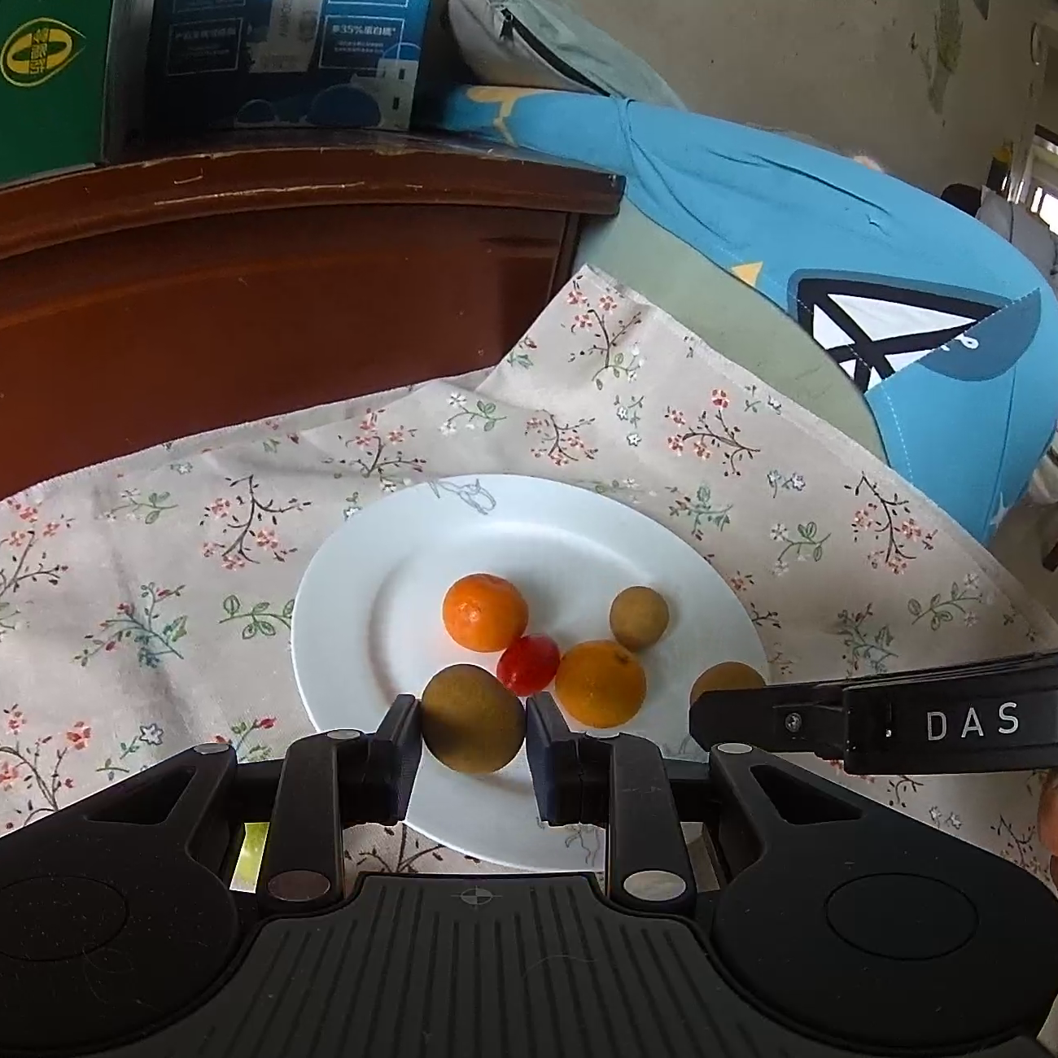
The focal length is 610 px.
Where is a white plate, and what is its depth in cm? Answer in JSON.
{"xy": [370, 640], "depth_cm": 23.6}
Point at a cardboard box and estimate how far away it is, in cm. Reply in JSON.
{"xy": [203, 89], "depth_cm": 34.7}
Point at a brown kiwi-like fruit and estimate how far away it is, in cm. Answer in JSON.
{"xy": [474, 721], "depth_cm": 14.0}
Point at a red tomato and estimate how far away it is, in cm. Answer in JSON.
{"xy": [528, 666], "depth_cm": 22.4}
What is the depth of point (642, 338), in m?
0.360
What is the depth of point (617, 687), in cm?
21.7
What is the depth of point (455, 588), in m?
0.236
